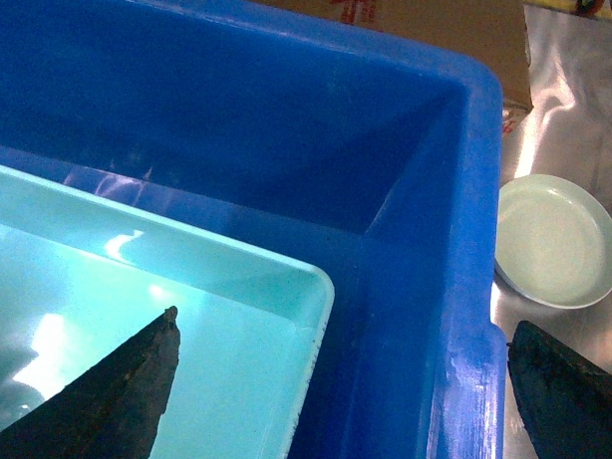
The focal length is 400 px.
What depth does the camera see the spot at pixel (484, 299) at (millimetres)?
I'd estimate 125 mm.
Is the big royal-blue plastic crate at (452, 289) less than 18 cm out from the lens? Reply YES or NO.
YES.
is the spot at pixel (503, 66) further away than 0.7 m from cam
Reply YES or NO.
NO.
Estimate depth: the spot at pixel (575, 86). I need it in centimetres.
Approximately 63.4 cm.
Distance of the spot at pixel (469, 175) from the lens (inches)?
5.7 in or so.
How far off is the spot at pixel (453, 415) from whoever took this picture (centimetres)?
It's about 11.0 cm away.
